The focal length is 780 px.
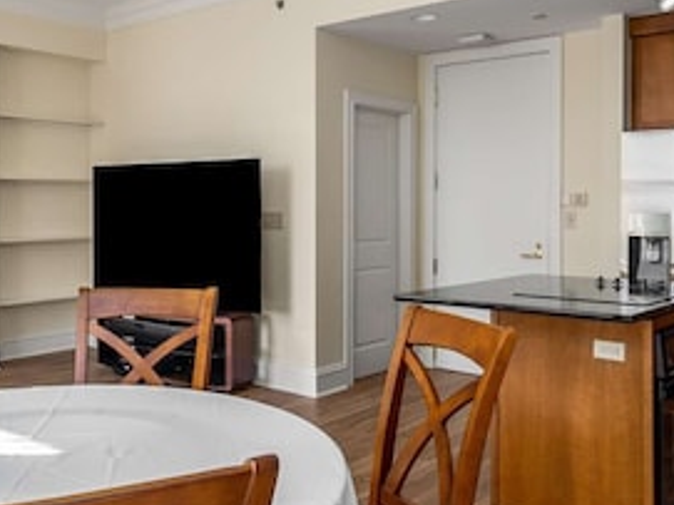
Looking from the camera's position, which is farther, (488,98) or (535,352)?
(488,98)

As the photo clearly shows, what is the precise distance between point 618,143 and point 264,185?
227cm

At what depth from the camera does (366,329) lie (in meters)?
5.83

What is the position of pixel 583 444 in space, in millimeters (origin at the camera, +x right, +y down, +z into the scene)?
(931, 719, 3190)

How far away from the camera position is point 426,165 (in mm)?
6058

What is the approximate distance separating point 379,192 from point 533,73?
1367 mm

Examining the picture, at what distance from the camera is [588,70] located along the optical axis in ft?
17.1

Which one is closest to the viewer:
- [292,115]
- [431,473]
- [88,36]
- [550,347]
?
[550,347]

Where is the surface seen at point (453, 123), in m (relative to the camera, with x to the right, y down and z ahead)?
(0.86, -0.99, 5.91)

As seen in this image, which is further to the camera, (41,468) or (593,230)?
(593,230)

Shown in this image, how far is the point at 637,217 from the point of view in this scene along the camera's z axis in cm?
359

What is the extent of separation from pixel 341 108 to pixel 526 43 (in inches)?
53.9

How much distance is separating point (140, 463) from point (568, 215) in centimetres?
430

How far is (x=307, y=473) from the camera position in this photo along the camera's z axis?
4.92ft

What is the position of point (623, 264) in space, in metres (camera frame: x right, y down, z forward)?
(1.71, 0.05, 4.93)

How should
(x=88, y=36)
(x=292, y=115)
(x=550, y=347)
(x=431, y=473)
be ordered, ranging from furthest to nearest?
(x=88, y=36) → (x=292, y=115) → (x=431, y=473) → (x=550, y=347)

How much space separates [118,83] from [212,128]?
1196 mm

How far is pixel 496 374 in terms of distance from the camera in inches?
67.6

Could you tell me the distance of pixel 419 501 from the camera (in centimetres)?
355

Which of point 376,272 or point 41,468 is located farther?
point 376,272

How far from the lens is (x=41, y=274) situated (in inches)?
252

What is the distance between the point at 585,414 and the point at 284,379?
8.48ft

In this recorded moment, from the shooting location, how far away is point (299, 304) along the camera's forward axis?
5287mm
